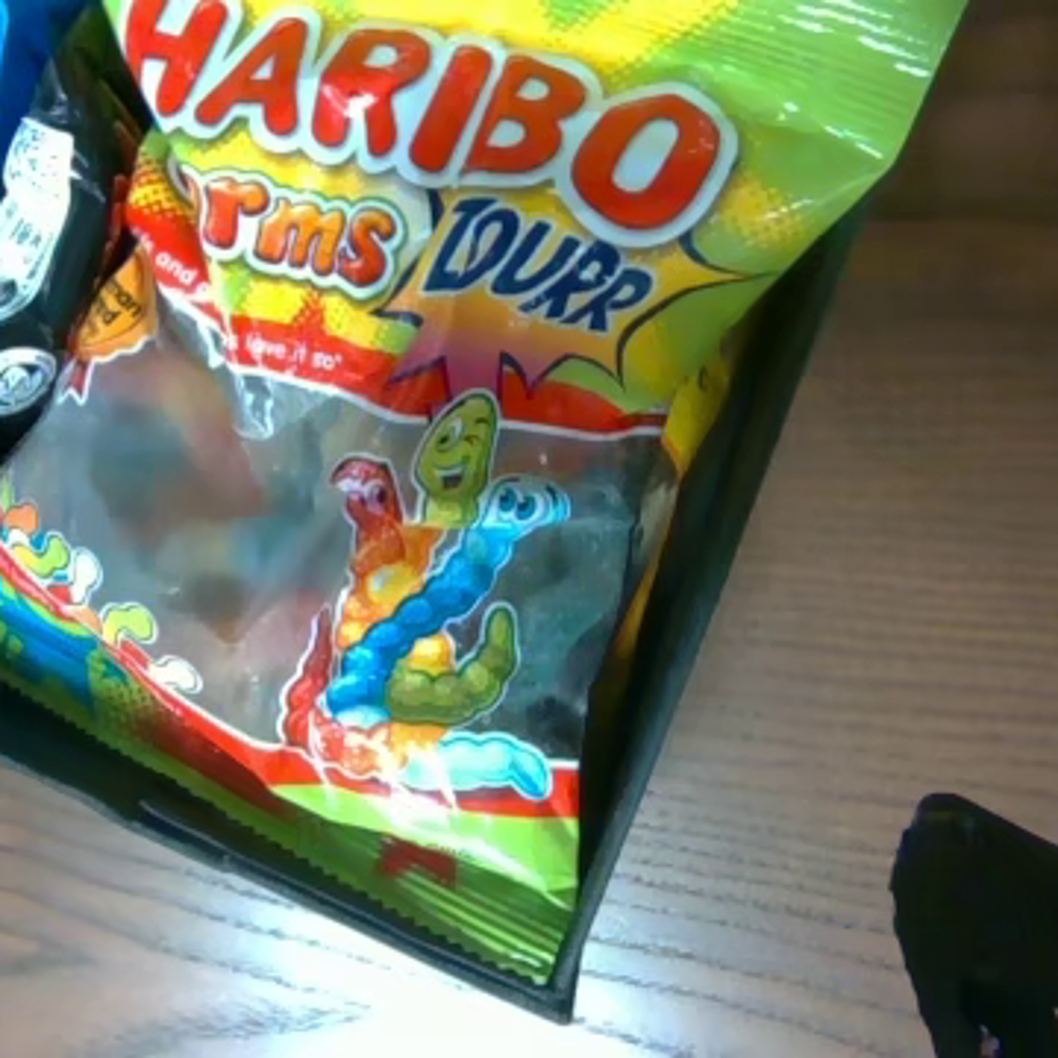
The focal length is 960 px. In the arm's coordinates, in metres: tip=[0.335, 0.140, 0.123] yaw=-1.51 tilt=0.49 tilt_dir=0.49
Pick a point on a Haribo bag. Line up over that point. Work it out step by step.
Haribo bag: at (310, 545)
Going straight down, the gripper lands at: (504, 759)
Error right in the image ≈ -0.031 m
Error up in the image ≈ 0.032 m
Image right, in the arm's axes = (cos(yaw), sin(yaw)) = (cos(-1.51), sin(-1.51)) = (0.061, -0.998)
Image up, in the arm's axes = (-sin(yaw), cos(yaw)) = (0.998, 0.061)
Move = error right × image right + error up × image up = -0.031 × (0.061, -0.998) + 0.032 × (0.998, 0.061) = (0.030, 0.033) m
Goal = tip + move = (0.335, 0.140) + (0.030, 0.033) = (0.365, 0.173) m
Length of the move = √(0.030² + 0.033²) = 0.045 m
Lined up to begin with (within 0.02 m)? 0.045 ≥ 0.02, so no
